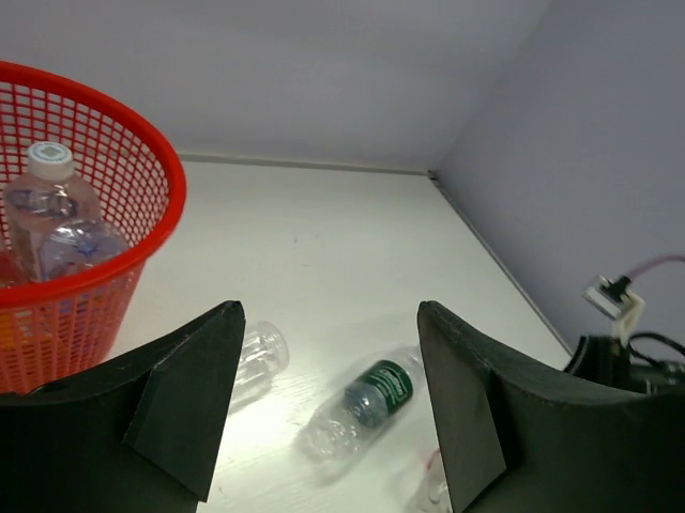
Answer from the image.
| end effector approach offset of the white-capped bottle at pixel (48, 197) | 7 inches. |
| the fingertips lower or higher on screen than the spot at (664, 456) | Higher. |
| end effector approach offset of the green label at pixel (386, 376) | 5 inches. |
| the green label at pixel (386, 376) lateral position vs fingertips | 2 inches to the right. |
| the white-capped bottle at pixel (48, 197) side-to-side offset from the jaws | 9 inches to the left. |
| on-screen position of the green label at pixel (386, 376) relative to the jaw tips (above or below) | Below. |
